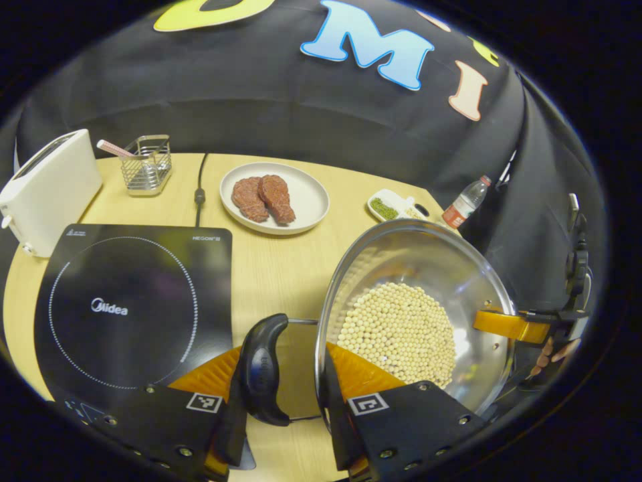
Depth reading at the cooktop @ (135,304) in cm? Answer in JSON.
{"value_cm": 15.1}

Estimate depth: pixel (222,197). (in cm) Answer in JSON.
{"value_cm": 33.4}

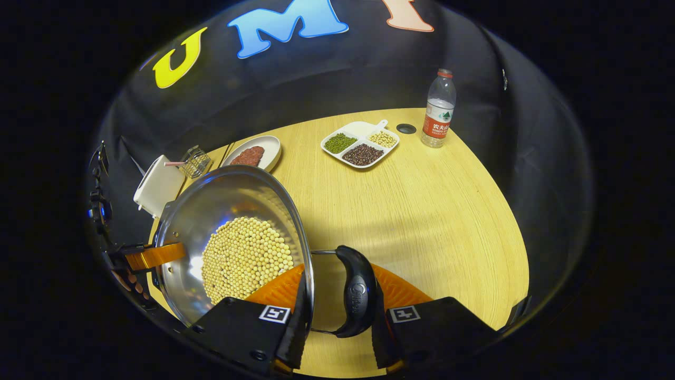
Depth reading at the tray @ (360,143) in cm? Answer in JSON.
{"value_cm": 38.6}

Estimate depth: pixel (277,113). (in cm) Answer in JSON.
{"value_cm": 52.2}

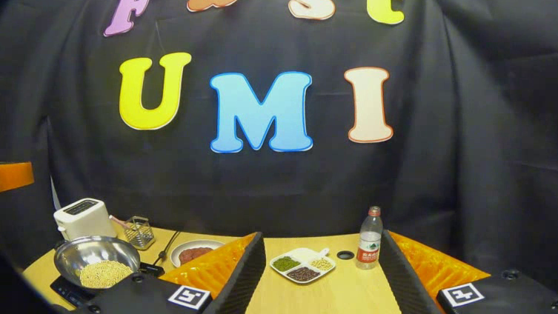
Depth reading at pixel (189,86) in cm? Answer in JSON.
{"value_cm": 79.1}

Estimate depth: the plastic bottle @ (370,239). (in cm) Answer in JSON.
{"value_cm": 56.5}

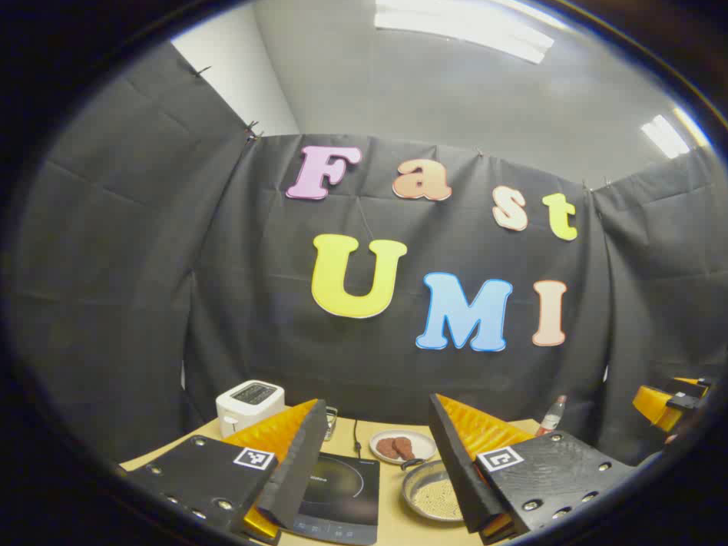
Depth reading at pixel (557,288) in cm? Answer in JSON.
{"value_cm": 88.8}

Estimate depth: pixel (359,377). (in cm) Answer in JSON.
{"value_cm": 87.4}

